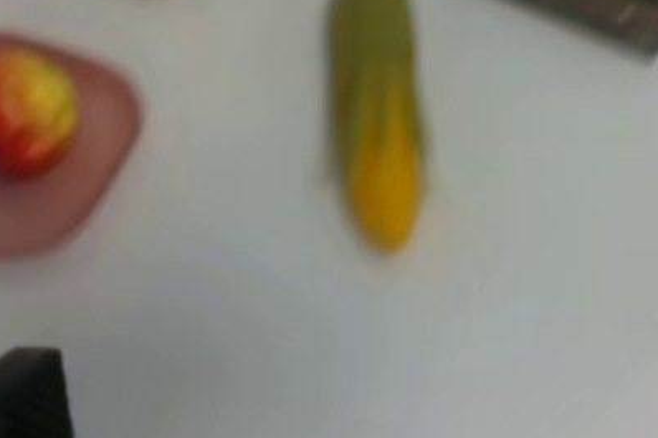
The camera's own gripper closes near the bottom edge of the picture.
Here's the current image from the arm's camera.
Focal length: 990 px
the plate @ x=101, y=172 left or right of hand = Left.
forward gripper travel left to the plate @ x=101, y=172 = 38.1 centimeters.
